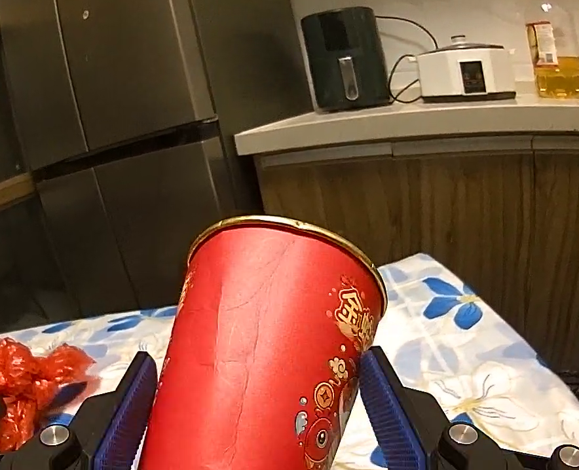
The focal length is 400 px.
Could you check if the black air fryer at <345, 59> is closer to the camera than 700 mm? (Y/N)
N
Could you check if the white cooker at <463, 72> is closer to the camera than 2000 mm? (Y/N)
Y
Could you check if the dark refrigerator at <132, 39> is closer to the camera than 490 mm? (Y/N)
N
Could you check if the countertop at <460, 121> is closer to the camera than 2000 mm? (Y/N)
Y
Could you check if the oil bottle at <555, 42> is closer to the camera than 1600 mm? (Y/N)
Y
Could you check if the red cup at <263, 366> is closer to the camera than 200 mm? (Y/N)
Y
